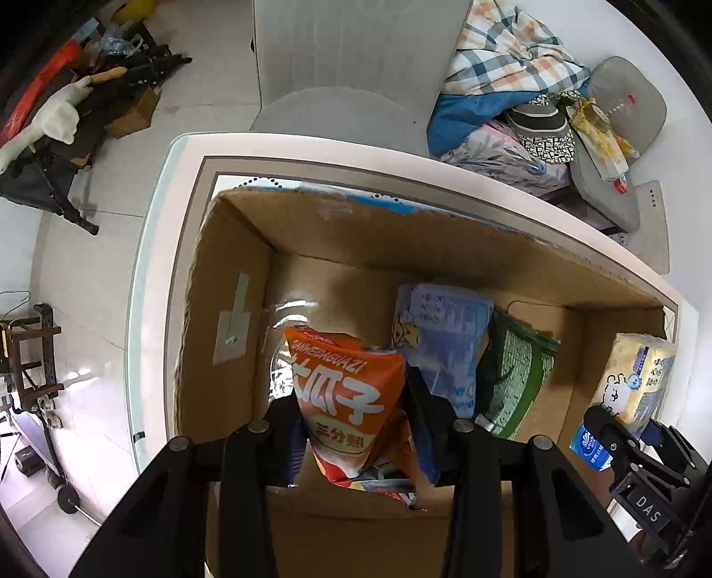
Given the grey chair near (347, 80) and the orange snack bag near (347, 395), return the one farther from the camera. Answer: The grey chair.
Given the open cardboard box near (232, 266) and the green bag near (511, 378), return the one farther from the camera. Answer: The green bag.
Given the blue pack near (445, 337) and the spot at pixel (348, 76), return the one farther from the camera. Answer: The spot at pixel (348, 76).
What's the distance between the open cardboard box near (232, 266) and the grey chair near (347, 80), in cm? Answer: Roughly 57.2cm.
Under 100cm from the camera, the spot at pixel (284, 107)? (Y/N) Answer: Y.
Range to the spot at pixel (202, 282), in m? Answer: Roughly 0.106m.
